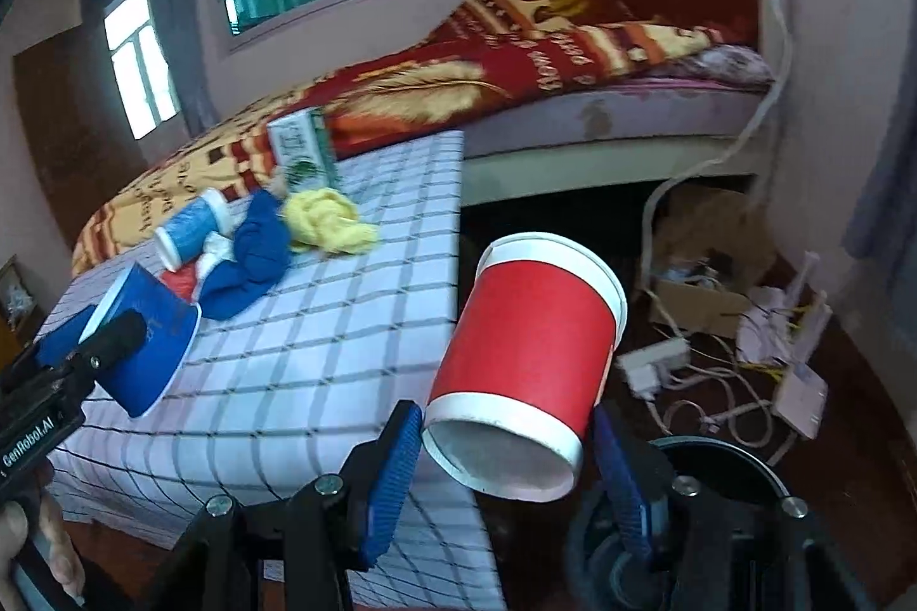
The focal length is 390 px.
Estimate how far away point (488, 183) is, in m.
0.721
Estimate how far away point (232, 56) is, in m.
1.460
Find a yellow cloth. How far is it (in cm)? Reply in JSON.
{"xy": [322, 219], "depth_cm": 33.9}
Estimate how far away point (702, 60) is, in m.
0.576
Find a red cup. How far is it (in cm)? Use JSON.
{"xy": [523, 371], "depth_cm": 11.3}
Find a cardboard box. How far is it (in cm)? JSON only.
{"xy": [706, 219], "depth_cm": 85.3}
